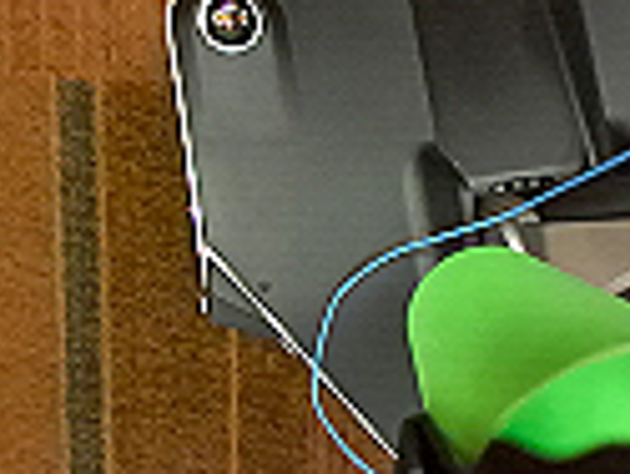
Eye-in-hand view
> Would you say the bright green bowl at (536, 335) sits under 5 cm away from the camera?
nope
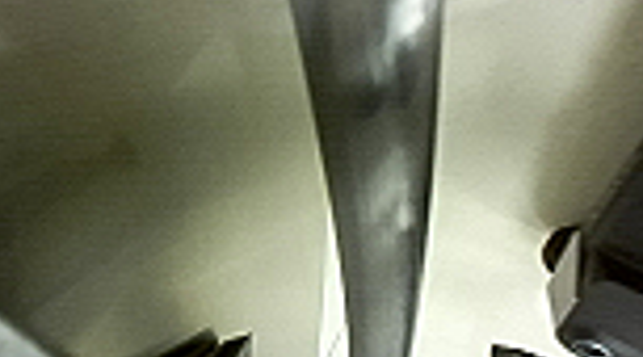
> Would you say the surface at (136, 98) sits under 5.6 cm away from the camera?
nope
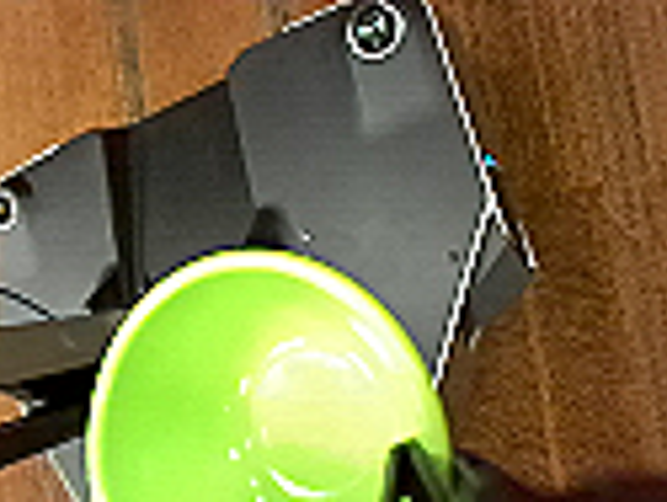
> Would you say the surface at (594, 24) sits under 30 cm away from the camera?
nope
